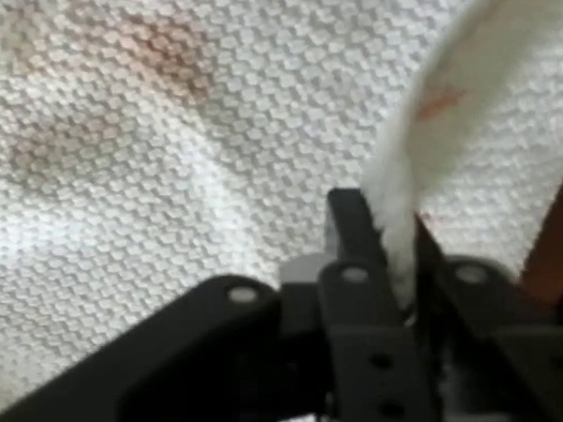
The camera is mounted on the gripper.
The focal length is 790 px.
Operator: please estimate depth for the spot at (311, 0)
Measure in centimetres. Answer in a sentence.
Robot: Seen from the camera, the spot at (311, 0) lies at a depth of 19.3 centimetres.
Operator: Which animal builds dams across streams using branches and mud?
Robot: Beavers build dams across streams using branches and mud.
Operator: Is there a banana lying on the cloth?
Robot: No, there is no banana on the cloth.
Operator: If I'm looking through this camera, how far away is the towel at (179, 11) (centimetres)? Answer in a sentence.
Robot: The camera sees the towel at (179, 11) at a depth of 20.0 centimetres.
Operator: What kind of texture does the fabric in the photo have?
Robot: It has a bumpy, woven texture made of small raised dots.
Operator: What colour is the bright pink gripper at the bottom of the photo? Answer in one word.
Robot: Black
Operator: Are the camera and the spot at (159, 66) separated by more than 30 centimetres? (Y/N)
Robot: N
